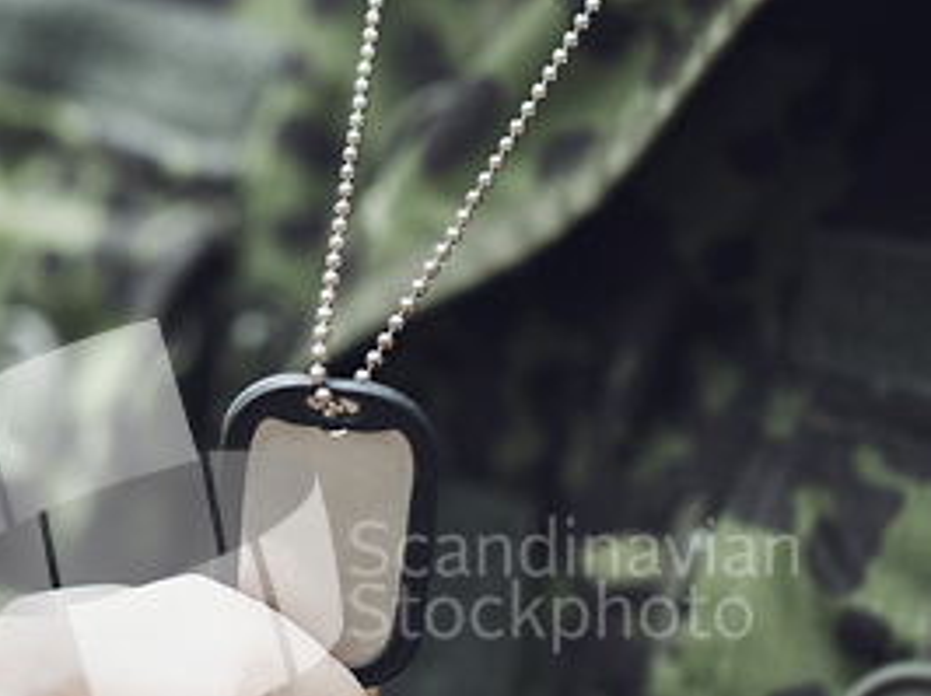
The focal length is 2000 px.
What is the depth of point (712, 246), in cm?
39.0
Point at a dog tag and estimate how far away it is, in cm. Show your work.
Location: (334, 515)
Opposite edges: (292, 375), (383, 680)
Size in pixels = √((383 − 292)² + (680 − 375)²) = 318 px
Actual size ≈ 4.6 cm
Depth = focal length × actual size ÷ size in pixels = 2000 × 4.6 ÷ 318 = 28.9 cm
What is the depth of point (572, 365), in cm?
41.0
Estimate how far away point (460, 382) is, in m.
0.418
